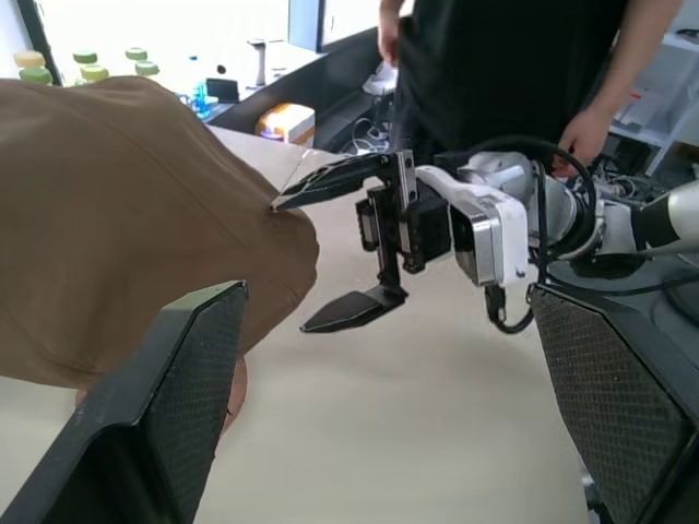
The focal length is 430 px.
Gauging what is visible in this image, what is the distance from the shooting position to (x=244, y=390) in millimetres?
385

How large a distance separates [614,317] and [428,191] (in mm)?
203

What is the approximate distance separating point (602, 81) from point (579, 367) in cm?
87.2

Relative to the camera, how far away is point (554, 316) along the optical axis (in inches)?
3.55

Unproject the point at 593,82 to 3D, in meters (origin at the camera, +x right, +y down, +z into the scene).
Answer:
(0.473, -0.349, 0.825)

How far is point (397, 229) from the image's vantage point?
10.86 inches

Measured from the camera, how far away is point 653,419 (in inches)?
2.45

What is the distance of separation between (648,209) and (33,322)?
46.3cm

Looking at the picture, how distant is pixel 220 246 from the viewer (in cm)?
22.6

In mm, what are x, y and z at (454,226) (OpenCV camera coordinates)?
(60, -21, 246)

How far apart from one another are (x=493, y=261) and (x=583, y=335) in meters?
0.14

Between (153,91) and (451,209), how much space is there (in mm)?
184

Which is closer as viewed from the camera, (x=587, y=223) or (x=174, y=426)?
(x=174, y=426)

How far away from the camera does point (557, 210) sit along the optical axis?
35.4cm

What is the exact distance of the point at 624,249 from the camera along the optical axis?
1.293ft

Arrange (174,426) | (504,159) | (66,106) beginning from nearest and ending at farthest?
1. (174,426)
2. (66,106)
3. (504,159)

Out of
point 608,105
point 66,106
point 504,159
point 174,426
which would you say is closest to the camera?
point 174,426

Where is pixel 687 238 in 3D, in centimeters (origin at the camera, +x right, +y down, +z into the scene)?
(28.6, -2.0, 36.0)

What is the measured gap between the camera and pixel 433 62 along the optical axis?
84.1 centimetres

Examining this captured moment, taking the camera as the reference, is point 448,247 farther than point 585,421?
Yes

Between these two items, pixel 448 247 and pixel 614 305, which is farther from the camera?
pixel 448 247

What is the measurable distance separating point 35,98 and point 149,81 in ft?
0.22

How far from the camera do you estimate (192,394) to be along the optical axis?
71mm
